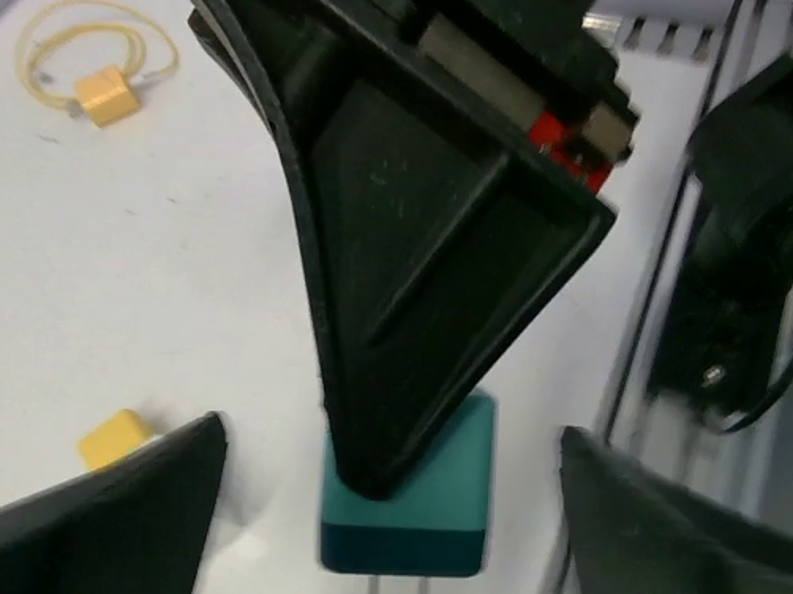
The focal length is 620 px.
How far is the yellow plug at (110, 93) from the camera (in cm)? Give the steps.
Real span ≈ 4.3 cm
Edge pixels: (83, 108), (128, 85)
Apparent span = √((128 − 83)² + (108 − 85)²) = 51 px
Distance = focal length × real span ÷ apparent span = 620 × 4.3 ÷ 51 = 52.3 cm
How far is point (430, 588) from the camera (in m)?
0.36
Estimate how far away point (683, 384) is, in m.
0.38
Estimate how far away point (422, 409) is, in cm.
13.6
